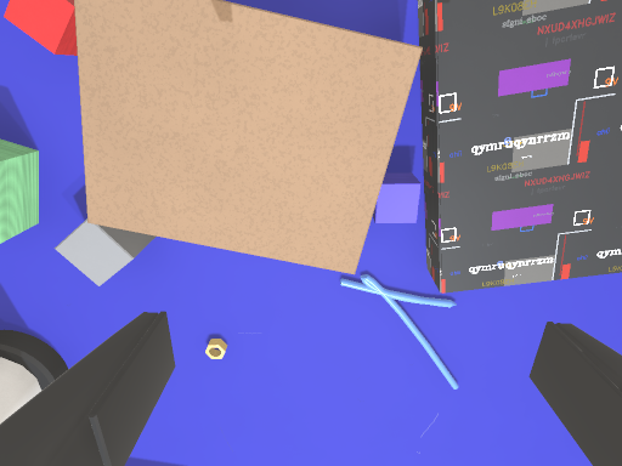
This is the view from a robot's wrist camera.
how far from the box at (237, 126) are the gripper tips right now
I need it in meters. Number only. 0.142
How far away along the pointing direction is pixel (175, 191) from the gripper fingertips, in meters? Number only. 0.126
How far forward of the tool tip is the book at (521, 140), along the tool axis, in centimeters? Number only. 13.9
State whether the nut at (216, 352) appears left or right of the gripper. left
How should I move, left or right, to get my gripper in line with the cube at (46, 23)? left
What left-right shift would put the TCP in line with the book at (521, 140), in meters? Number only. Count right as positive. +0.108
